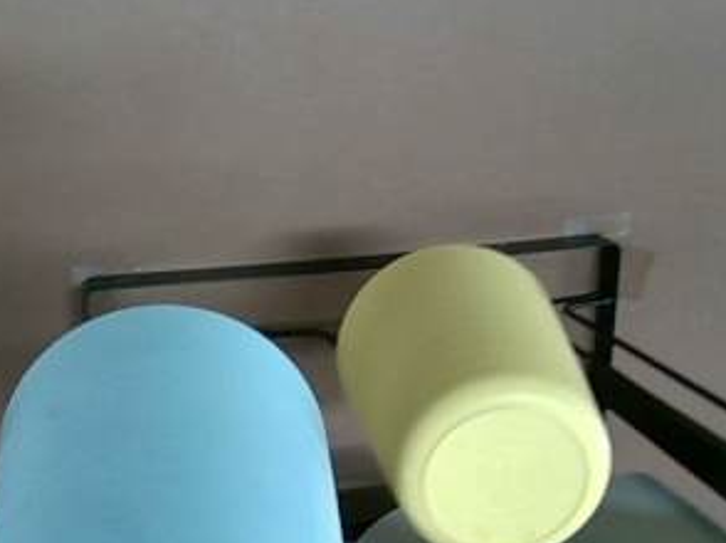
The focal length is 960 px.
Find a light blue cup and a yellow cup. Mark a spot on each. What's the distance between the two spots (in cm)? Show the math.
Light blue cup: at (161, 536), depth ~ 13.8 cm
Yellow cup: at (480, 415), depth ~ 25.0 cm
Gap in the image plane ~ 7.6 cm
Depth gap = 25.0 - 13.8 = 11.2 cm
Straight-line distance = sqrt(gap in the image plane**2 + depth gap**2) = sqrt(7.6**2 + 11.2**2) = 13.5 cm
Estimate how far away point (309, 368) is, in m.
0.410
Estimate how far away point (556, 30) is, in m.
0.385
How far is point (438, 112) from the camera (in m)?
0.385
